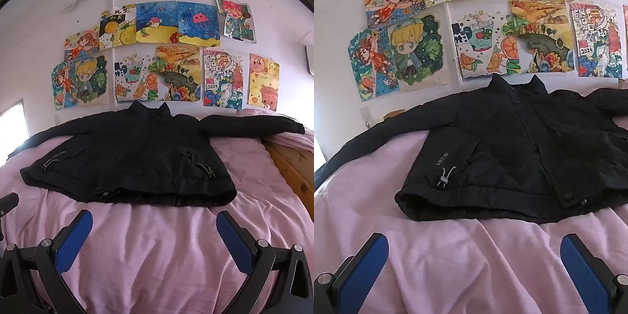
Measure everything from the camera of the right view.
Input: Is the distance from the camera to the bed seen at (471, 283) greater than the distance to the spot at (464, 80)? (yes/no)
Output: No.
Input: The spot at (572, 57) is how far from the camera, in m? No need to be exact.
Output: 0.74 m.
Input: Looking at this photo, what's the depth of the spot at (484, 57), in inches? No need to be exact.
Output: 31 in.
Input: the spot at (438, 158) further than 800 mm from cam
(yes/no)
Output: No.
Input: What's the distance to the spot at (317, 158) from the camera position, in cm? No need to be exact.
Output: 114 cm.
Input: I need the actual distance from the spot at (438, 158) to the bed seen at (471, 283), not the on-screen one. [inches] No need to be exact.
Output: 8 in.
